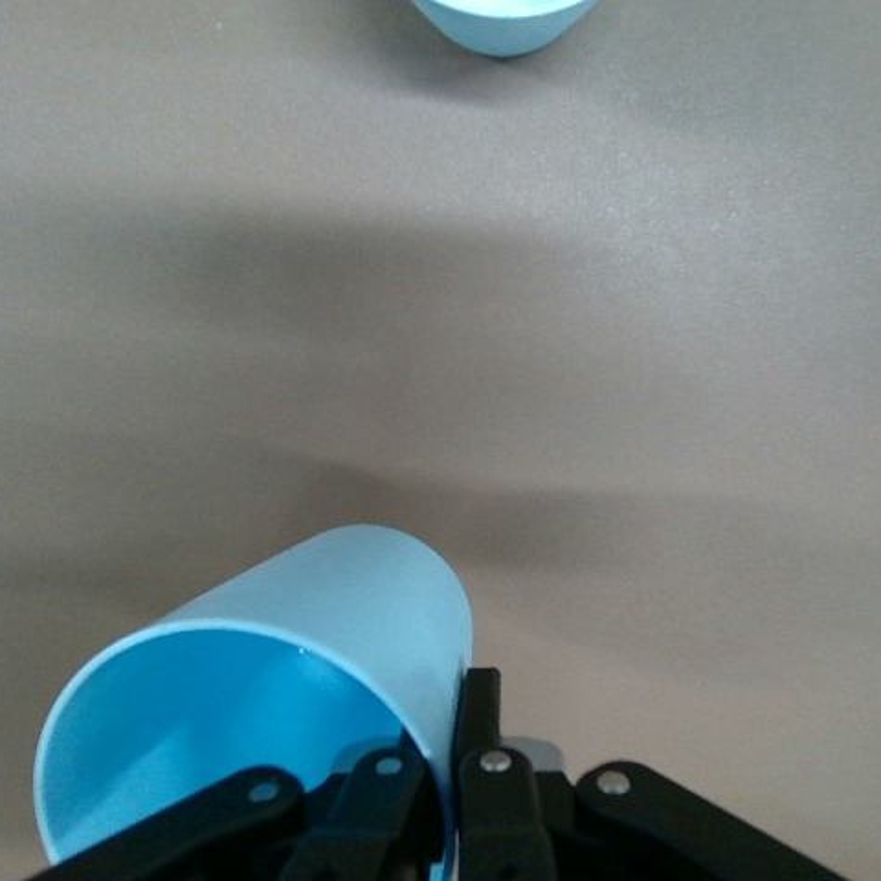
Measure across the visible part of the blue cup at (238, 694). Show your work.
Physical span ≈ 7.3 cm
Endpoints: (66, 688), (456, 703)
Span in the image = √((456 − 66)² + (703 − 688)²) = 390 px
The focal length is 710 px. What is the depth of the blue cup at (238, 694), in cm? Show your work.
Distance from the camera = focal length × physical span / span in the image = 710 × 7.3 / 390 = 13.3 cm
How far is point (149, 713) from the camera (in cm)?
16.0
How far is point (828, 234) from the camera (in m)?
0.23
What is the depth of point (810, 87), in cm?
22.1
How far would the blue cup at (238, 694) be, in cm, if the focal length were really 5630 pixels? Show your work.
Distance from the camera = focal length × physical span / span in the image = 5630 × 7.3 / 390 = 105.4 cm
